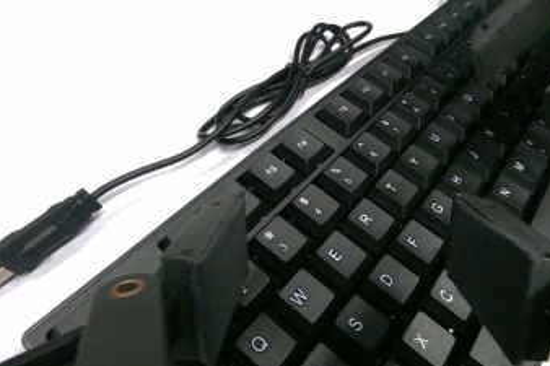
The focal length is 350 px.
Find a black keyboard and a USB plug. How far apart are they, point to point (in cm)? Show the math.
Black keyboard: pixel (353, 319), depth ≈ 11.1 cm
USB plug: pixel (23, 248), depth ≈ 12.2 cm
Difference in the image plane ≈ 11.6 cm
Depth difference = 12.2 - 11.1 = 1.1 cm
Total distance = √(difference in the image plane² + depth difference²) = √(11.6² + 1.1²) = 11.7 cm
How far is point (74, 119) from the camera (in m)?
0.168
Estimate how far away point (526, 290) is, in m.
0.065
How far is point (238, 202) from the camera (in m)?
0.089
